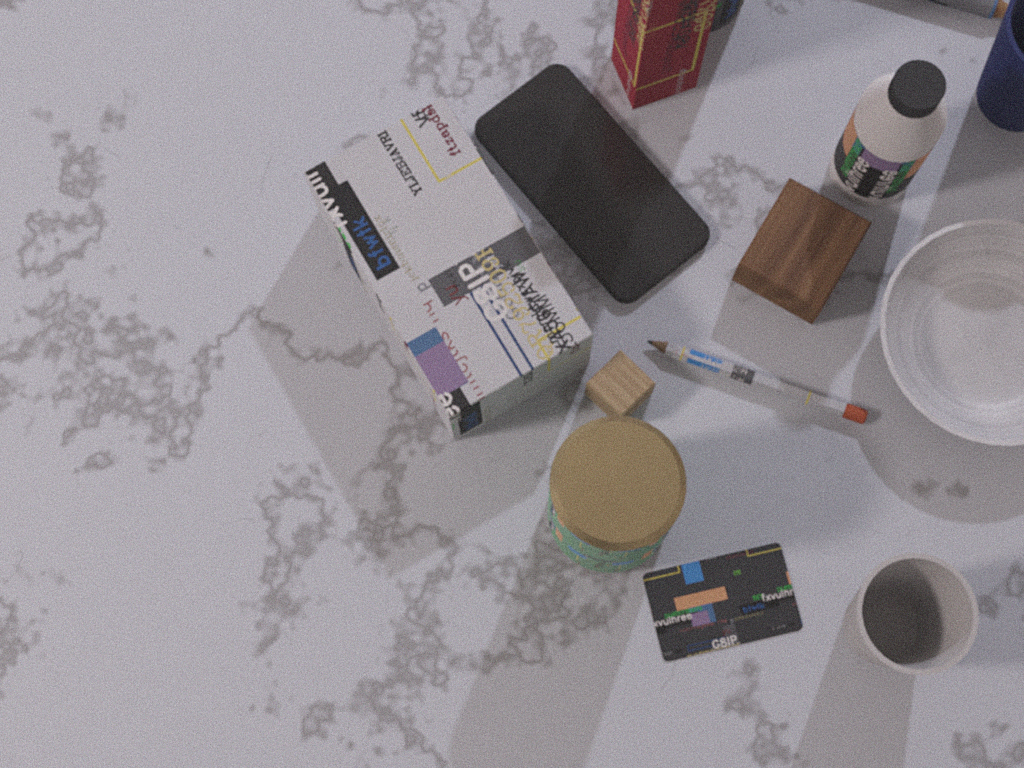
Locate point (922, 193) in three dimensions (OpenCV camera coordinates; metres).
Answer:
(0.262, -0.122, 0.957)

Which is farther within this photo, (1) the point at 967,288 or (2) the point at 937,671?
(1) the point at 967,288

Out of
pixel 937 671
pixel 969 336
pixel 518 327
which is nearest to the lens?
pixel 937 671

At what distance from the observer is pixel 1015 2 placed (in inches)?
34.92

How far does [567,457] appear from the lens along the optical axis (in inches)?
31.78

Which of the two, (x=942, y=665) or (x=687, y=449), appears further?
(x=687, y=449)

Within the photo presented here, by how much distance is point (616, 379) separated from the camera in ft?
2.952

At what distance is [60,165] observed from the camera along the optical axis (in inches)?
38.13

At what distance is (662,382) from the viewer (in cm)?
92.9

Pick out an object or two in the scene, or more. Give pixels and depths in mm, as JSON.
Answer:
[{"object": "card", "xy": [722, 602], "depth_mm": 896}, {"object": "cup", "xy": [913, 615], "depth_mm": 890}]

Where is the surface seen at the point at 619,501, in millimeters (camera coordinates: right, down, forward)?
(57, 63, 801)

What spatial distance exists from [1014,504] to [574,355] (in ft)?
0.928

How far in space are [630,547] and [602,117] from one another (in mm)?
307

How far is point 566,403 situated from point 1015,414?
0.273 m

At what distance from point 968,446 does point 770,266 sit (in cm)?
16.4

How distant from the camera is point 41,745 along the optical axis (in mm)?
882

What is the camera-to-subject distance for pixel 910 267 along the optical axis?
3.015 feet

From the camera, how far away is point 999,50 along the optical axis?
0.898m
